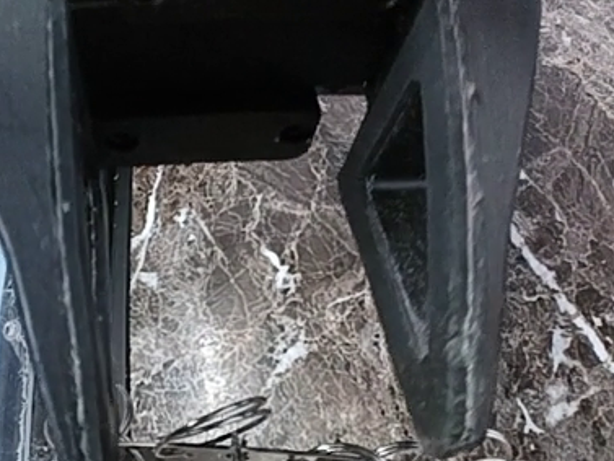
Query: What's the distance from my viewpoint to pixel (372, 129)? Measure in centimetres. Digits only.
Result: 11.1
Query: dist pixel (64, 422) to pixel (456, 427)? Measure in centimetres. Digits only.
Result: 5.4
Query: Check whether the distance from the camera to pixel (64, 422) is below 3 centimetres. True or false?
Result: false
